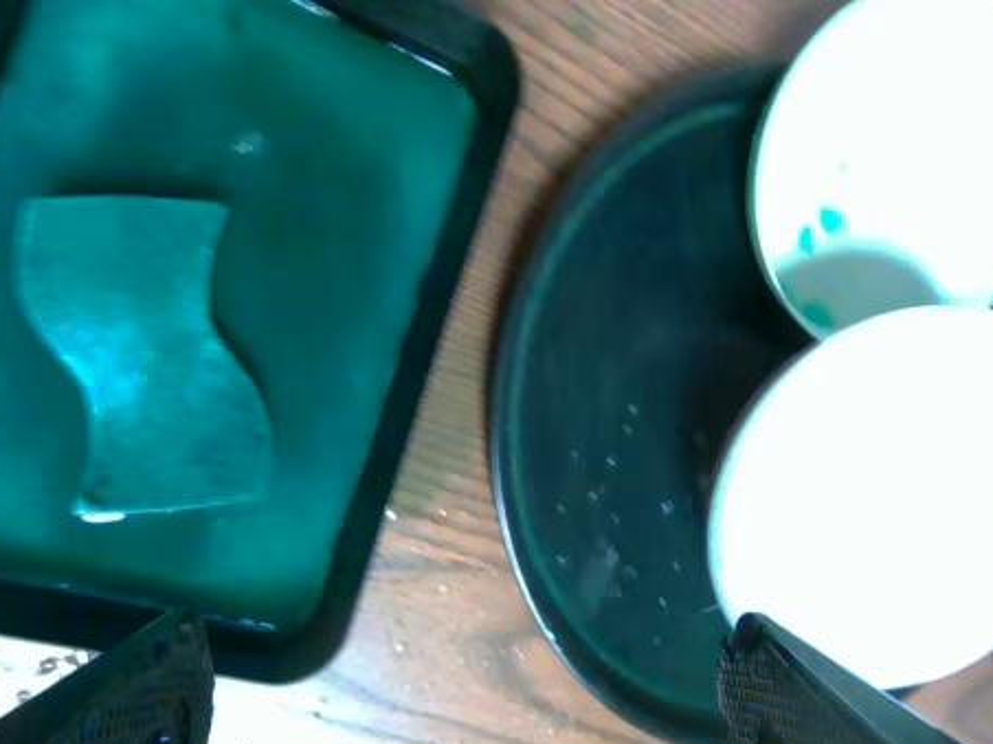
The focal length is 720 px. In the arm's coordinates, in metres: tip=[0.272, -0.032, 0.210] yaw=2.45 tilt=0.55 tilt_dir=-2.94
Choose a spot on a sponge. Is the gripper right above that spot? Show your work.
Sponge: at (115, 264)
Spot straight below the gripper: (278, 456)
Gap right in the picture ~ -0.060 m
Gap up in the picture ~ 0.074 m
Picture right, in the arm's axes = (cos(yaw), sin(yaw)) = (cos(2.45), sin(2.45)) = (-0.770, 0.638)
Picture up, in the arm's axes = (-sin(yaw), cos(yaw)) = (-0.638, -0.770)
Move = gap right * picture right + gap up * picture up = -0.060 * (-0.770, 0.638) + 0.074 * (-0.638, -0.770) = (-0.001, -0.095) m
Target = tip + move = (0.272, -0.032) + (-0.001, -0.095) = (0.271, -0.127) m
Distance to move = sqrt((-0.001)**2 + (-0.095)**2) = 0.095 m
Lined up (within 0.02 m)? 0.095 >= 0.02, so no
